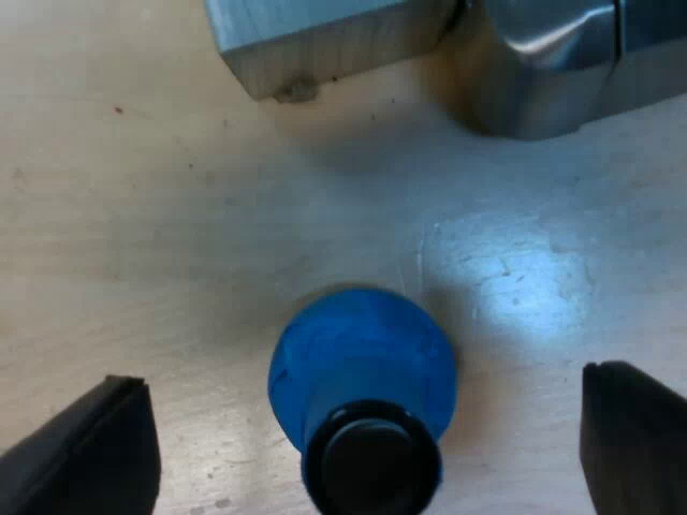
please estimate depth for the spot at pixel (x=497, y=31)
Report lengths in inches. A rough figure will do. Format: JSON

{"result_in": 5}

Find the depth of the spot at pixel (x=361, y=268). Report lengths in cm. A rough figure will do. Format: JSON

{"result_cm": 18}

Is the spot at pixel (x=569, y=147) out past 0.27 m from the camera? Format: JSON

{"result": false}

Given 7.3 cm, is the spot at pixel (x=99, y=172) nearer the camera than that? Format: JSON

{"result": false}

